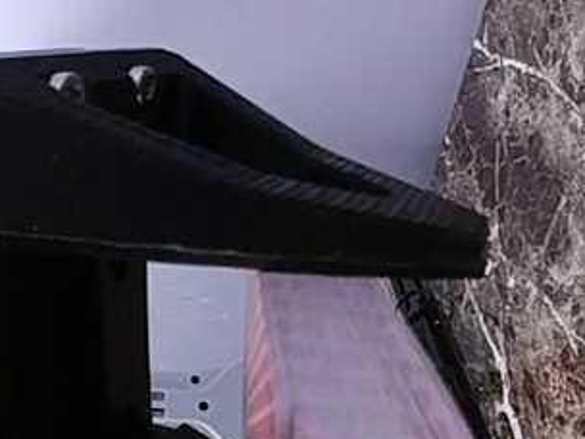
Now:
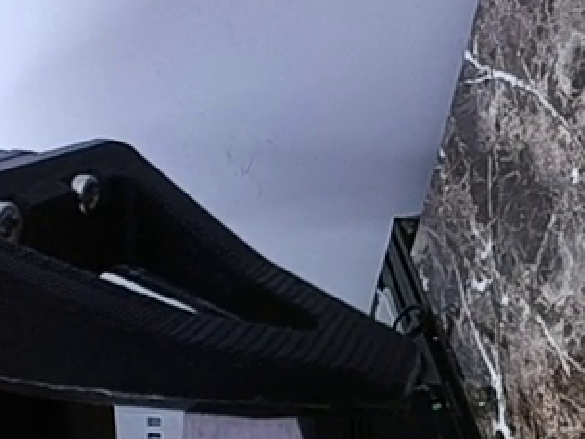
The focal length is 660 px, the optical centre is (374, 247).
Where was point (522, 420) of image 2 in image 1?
[527, 401]
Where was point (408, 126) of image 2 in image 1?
[414, 113]
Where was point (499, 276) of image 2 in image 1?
[505, 259]
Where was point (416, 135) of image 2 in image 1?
[421, 123]
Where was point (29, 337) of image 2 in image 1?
moved
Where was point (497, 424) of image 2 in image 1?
[500, 406]
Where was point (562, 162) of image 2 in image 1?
[573, 146]
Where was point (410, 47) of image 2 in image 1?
[419, 35]
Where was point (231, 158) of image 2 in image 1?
hidden
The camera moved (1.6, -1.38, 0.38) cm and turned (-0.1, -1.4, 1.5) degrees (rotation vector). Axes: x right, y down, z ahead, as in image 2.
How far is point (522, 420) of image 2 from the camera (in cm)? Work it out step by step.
In image 1: (527, 401)
Lens distortion: too large to triangulate
Depth: about 38.0 cm
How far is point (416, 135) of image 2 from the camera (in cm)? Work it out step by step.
In image 1: (421, 123)
Lens distortion: small
Corrected for the turn = (421, 123) rotated by (0.1, 1.4, -1.5) degrees = (434, 120)
Parallax in x = 434 - 416 = 18 px
Pixels from centre = 434 - 374 = 60 px
Depth = (focal length * move right - pixels from centre * move ahead) / parallax = (660 * 1.6 - 60 * 0.38) / 18 = (1056 - 22.8) / 18 = 1033.2 / 18 = 57.4 cm
